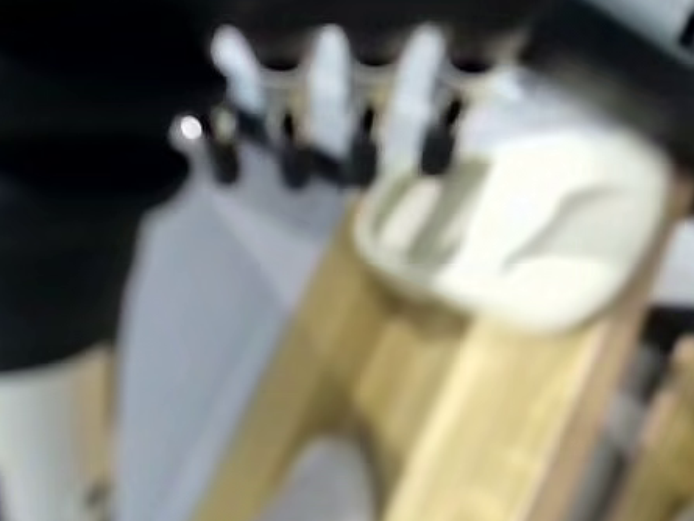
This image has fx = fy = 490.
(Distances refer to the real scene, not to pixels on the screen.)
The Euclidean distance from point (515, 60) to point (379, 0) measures 5.0 inches.
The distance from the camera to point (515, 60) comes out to 7.4 inches.
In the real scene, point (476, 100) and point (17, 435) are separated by 4.6 inches, point to point.
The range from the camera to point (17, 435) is 3.4 inches.
